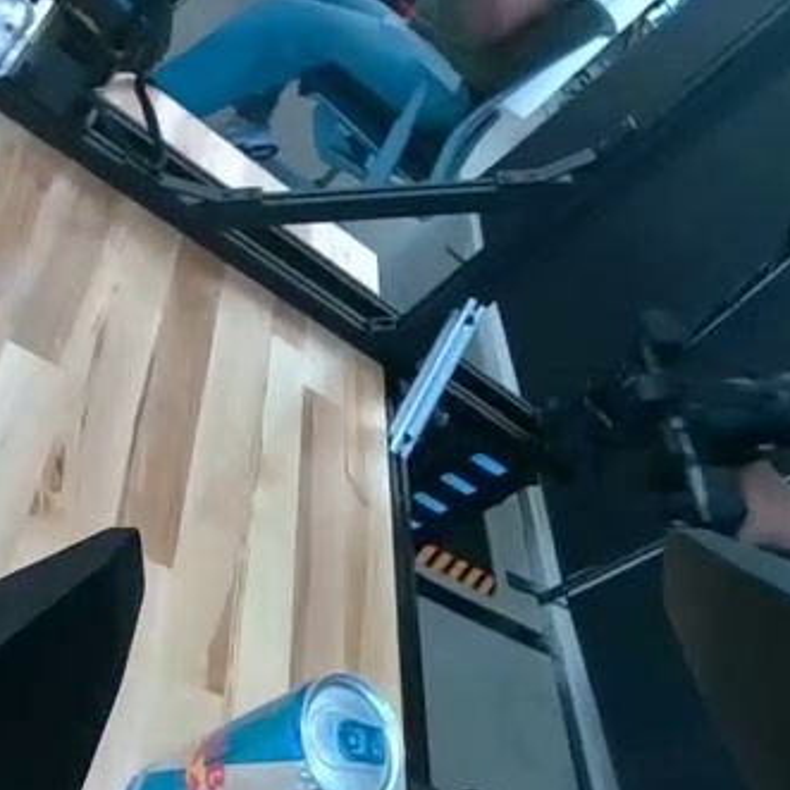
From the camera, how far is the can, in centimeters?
28.3 centimeters.
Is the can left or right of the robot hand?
Left.
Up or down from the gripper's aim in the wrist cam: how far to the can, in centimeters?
Down: 15.9 centimeters.
